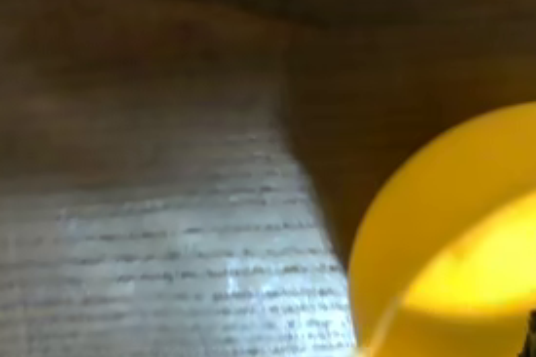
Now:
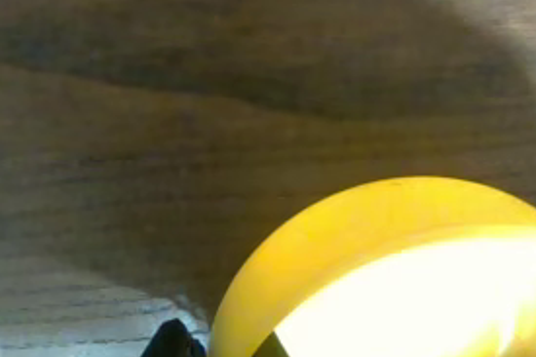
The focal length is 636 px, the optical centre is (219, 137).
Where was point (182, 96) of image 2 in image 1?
[183, 5]
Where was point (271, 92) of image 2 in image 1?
[265, 2]
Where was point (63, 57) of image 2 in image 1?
out of view
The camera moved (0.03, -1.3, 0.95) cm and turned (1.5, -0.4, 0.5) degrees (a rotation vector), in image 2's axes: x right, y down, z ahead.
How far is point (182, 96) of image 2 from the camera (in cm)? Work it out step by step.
Match in image 1: (183, 5)
Lens distortion: small
With the camera's turn undone = (183, 5) rotated by (-1.5, 0.4, -0.5) degrees = (187, 23)
Disparity in y = 23 - 96 = -73 px
Pixels from centre = 23 - 137 = -114 px
Depth = (focal length · move down - pixels from centre · move ahead) / disparity = (636 · (-1.3) - (-114) · 0.95) / (-73) = (-826.8 - (-108.3)) / (-73) = -718.5 / (-73) = 9.8 cm
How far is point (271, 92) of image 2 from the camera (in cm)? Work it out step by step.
Match in image 1: (265, 2)
Lens distortion: small
With the camera's turn undone = (265, 2) rotated by (-1.5, 0.4, -0.5) degrees = (268, 19)
Disparity in y = 19 - 92 = -73 px
Pixels from centre = 19 - 137 = -118 px
Depth = (focal length · move down - pixels from centre · move ahead) / disparity = (636 · (-1.3) - (-118) · 0.95) / (-73) = (-826.8 - (-112.1)) / (-73) = -714.7 / (-73) = 9.8 cm
